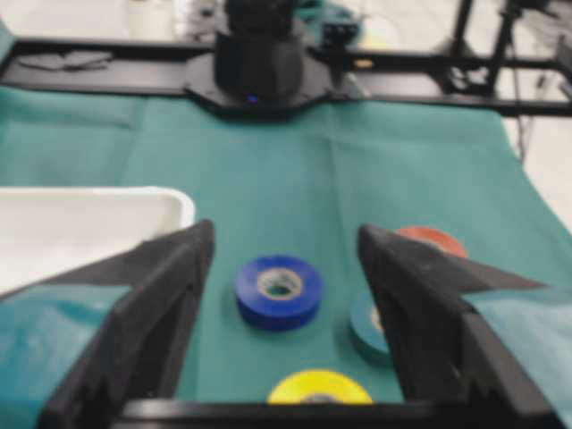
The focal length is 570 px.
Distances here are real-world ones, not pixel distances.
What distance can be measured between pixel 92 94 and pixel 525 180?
56.9 cm

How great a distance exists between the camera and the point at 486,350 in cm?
8.6

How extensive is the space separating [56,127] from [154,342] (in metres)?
0.635

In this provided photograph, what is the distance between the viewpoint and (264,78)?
743 mm

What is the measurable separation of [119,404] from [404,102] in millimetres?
756

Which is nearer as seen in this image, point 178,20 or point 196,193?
point 196,193

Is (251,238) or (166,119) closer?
(251,238)

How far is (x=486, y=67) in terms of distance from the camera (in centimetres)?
89.1

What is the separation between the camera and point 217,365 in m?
0.431

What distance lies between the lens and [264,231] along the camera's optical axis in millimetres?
562

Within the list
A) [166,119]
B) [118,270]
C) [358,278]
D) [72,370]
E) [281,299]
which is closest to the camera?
[72,370]

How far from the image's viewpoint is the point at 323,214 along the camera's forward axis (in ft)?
1.933

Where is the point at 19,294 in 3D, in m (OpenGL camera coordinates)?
(-0.046, -0.015, -0.101)

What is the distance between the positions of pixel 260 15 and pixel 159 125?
0.189m

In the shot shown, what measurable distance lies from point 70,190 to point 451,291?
0.486m

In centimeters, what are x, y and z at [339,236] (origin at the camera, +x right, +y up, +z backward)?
(6.1, -2.6, -56.3)

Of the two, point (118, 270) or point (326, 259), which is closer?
point (118, 270)

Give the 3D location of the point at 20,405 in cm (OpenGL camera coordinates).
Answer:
(-4.0, -3.0, -8.7)

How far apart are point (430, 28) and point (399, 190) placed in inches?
91.07

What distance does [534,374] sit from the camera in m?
0.086

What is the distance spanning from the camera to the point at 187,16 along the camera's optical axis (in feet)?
8.106

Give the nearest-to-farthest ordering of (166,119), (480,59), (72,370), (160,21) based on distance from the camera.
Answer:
(72,370)
(166,119)
(480,59)
(160,21)

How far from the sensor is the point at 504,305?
0.093 m
